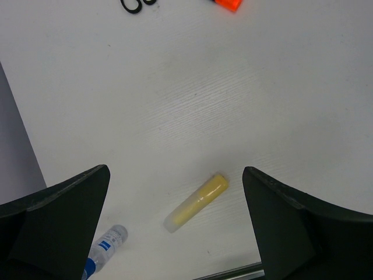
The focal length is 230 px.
Operator: Compute the depth of the blue label at pixel 105,247 in camera coordinates.
A: 30.9 centimetres
B: 21.4 centimetres
Robot: A
Operator: Where along the depth axis is the yellow highlighter at pixel 195,202, counting from the camera?
A: 88.4 centimetres
B: 33.6 centimetres
C: 54.5 centimetres
Robot: B
Operator: Compare the depth of pixel 101,170 and pixel 281,68. Which is farther?
A: pixel 281,68
B: pixel 101,170
Robot: A
Operator: Where along the depth axis is pixel 29,213, counting from the camera?
A: 7.3 centimetres
B: 3.4 centimetres
Robot: A
